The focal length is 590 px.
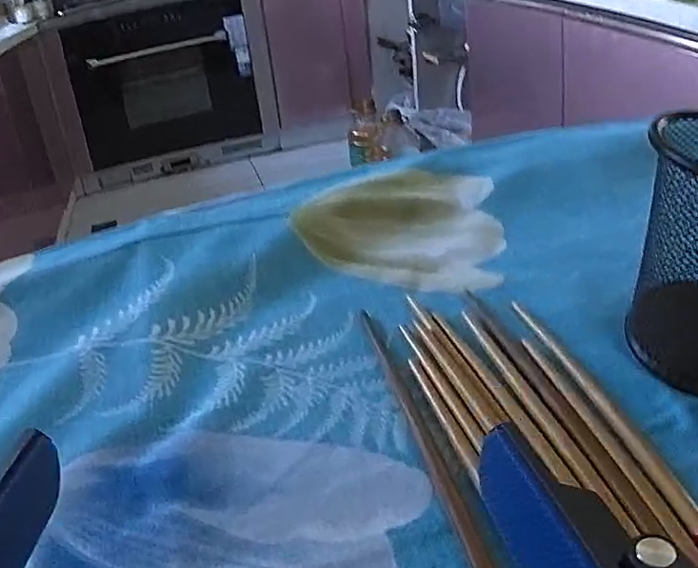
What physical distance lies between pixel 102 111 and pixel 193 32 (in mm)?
510

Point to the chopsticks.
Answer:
[509,412]

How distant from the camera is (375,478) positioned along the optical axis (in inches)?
8.22

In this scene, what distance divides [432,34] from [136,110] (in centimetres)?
129.6

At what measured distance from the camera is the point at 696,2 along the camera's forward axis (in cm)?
73.8

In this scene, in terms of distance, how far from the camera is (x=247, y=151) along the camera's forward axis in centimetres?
254.5

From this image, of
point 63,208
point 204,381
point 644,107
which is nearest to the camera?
point 204,381

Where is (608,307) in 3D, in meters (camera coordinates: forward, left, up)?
(0.281, -0.134, -0.012)

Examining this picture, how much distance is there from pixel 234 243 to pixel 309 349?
9.6cm

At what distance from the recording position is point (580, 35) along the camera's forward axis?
1005mm

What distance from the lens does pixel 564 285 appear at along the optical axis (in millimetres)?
300

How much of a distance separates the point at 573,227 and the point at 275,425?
0.225 m

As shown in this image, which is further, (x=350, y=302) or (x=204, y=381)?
(x=350, y=302)

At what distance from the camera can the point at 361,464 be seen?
0.215m

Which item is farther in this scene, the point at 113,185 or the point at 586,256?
the point at 113,185

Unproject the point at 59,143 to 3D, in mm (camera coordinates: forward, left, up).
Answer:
(2176, 1190, 589)

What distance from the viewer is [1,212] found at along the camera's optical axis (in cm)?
133.3

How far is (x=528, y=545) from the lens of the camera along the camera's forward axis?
3.73 inches
